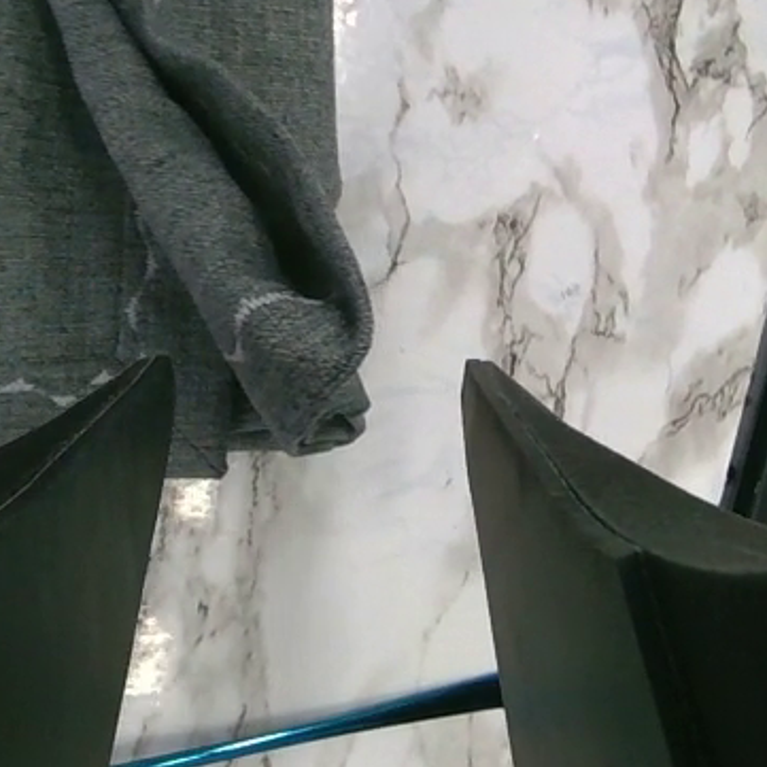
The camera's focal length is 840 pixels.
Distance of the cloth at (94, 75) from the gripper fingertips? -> Estimated at 0.080 m.
